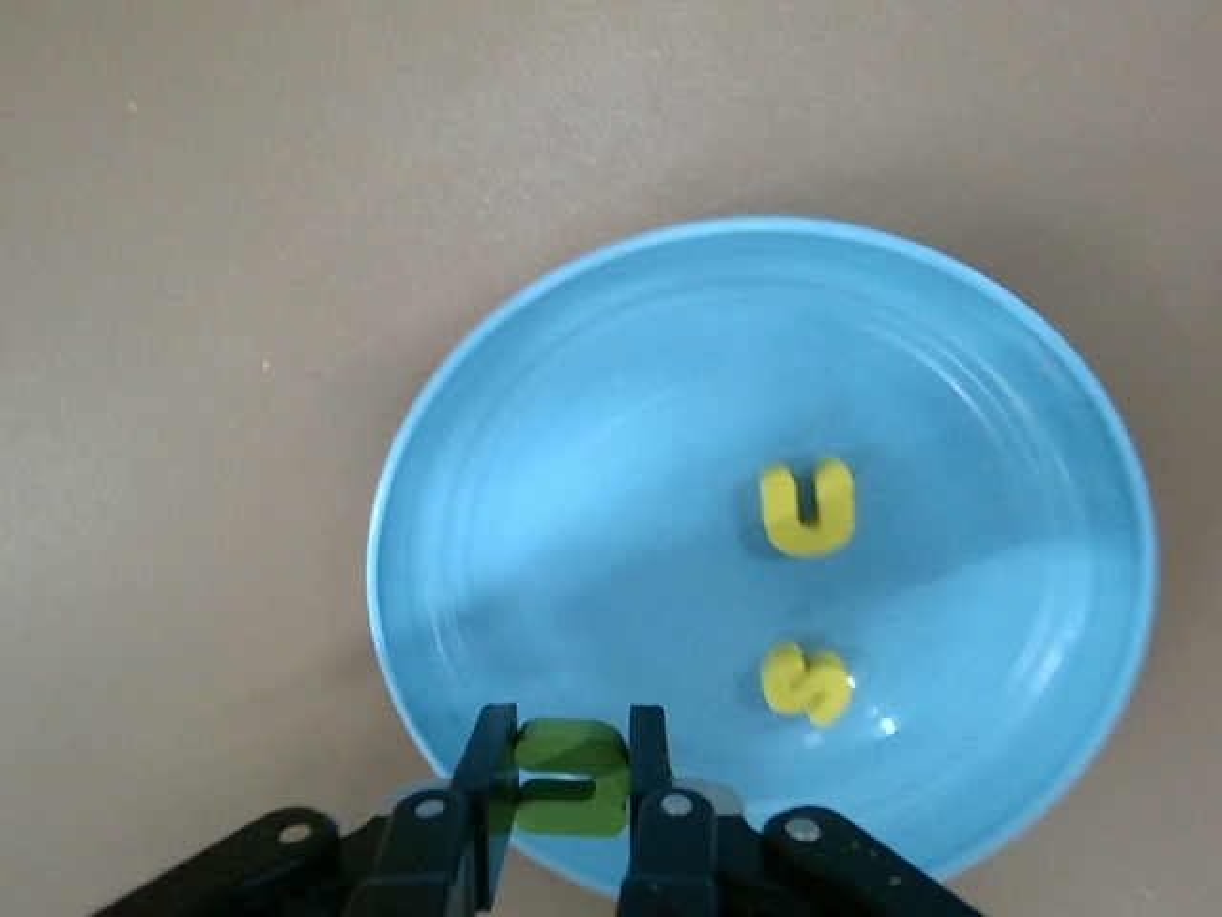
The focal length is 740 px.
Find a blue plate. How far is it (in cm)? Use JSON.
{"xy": [571, 480], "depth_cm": 20.1}
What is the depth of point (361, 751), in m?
0.238
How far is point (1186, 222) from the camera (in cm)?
17.8
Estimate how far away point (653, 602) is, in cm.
20.9
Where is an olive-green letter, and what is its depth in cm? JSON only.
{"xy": [573, 742], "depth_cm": 14.7}
